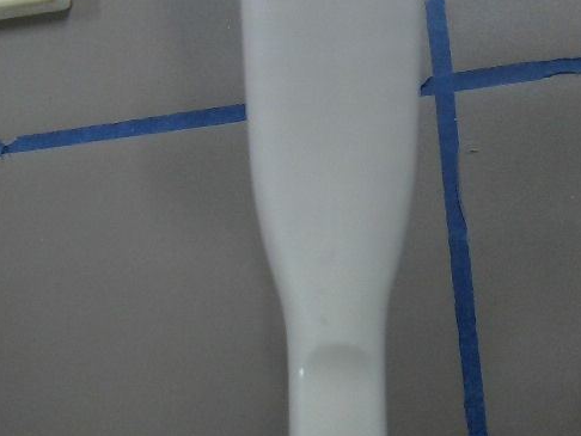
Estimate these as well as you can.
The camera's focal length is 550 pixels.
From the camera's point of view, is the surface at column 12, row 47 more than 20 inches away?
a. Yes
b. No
b
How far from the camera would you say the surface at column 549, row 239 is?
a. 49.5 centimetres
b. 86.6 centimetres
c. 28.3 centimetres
c
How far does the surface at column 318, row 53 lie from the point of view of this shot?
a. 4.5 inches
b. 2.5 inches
a
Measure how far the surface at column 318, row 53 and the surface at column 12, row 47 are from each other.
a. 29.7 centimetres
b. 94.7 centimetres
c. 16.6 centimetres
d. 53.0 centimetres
a
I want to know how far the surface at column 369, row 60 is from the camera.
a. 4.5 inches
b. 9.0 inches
a
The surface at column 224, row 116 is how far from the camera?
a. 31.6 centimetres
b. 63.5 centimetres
a
